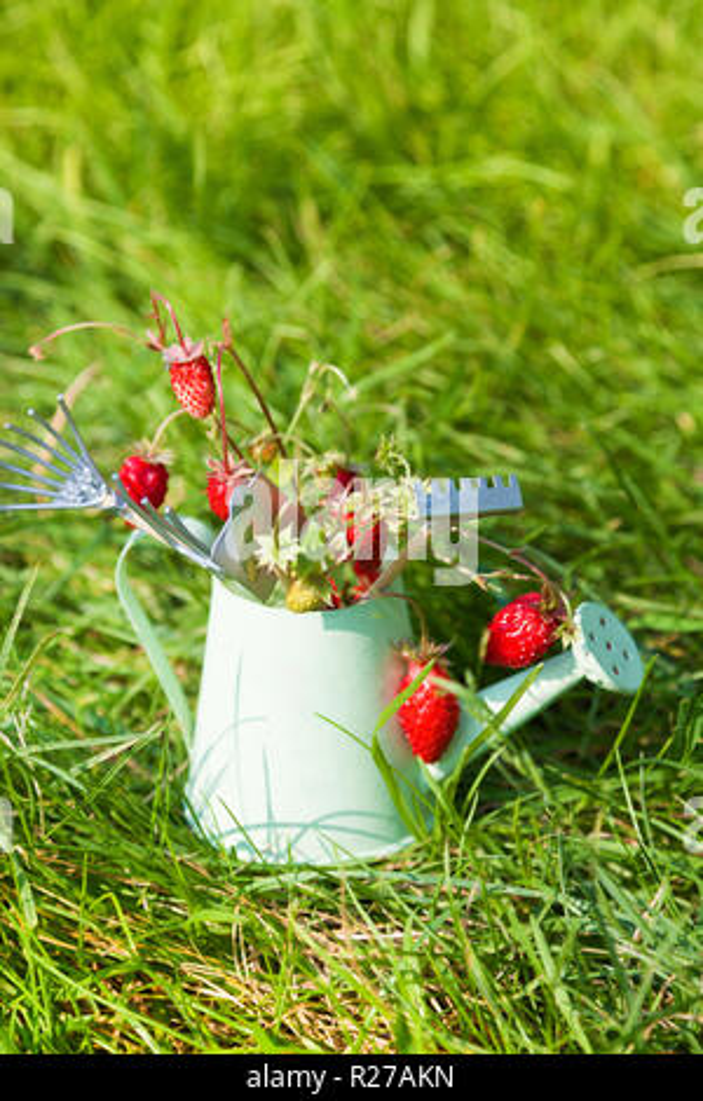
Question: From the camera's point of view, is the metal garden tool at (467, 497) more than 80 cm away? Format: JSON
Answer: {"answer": false}

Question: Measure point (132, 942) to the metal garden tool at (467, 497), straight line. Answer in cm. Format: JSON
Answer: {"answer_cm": 13.4}

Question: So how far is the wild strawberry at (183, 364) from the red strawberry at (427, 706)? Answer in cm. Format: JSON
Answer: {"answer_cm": 10.1}

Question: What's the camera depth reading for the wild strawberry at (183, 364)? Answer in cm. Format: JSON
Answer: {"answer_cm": 37.9}

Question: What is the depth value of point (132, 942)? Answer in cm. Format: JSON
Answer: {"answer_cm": 40.7}

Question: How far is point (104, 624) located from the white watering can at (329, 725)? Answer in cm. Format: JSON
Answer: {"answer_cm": 13.1}

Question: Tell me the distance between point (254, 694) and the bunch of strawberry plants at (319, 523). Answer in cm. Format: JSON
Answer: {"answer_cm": 4.6}

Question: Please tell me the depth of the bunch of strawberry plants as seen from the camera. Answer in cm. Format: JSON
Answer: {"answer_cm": 39.5}

